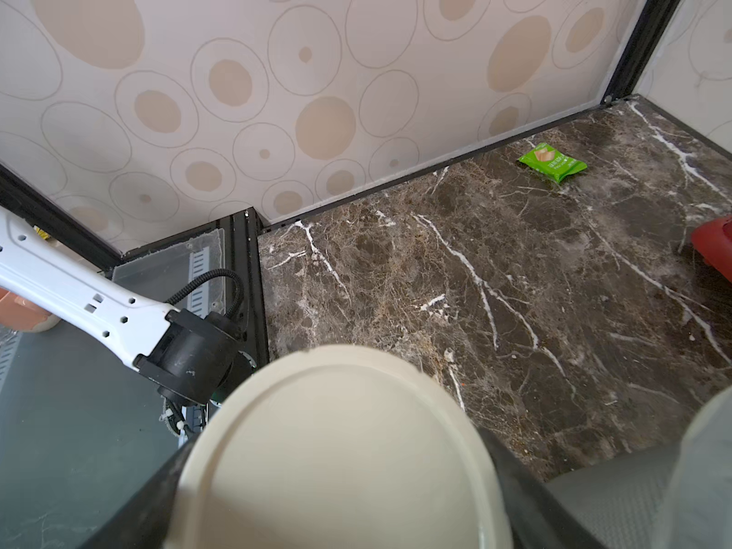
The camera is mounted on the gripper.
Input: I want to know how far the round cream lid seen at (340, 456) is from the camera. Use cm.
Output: I'd say 7.8 cm.
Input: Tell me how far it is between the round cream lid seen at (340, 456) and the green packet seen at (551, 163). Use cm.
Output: It comes to 56.1 cm.
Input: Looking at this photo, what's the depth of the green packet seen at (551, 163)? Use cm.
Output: Its depth is about 50.8 cm.
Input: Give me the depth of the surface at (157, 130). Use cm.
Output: Looks like 43.0 cm.
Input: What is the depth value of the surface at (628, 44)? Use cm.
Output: The depth is 56.8 cm.
